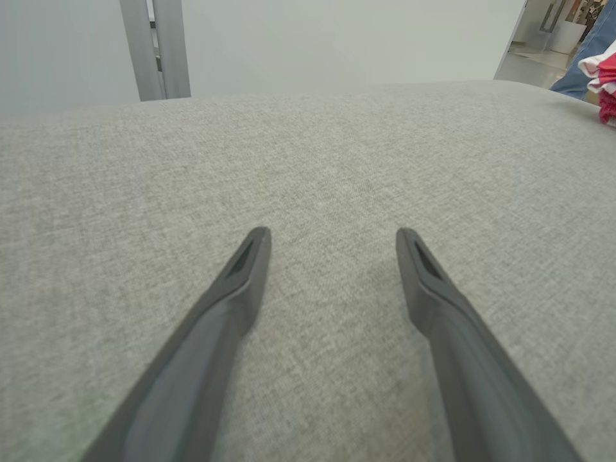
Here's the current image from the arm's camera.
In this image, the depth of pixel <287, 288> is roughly 4 inches.
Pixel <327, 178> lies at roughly 6 inches from the camera.
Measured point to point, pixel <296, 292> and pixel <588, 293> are 4 inches apart.
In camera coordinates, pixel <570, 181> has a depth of 7 inches.
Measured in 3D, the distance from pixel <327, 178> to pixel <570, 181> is 6 inches.
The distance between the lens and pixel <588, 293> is 4 inches.
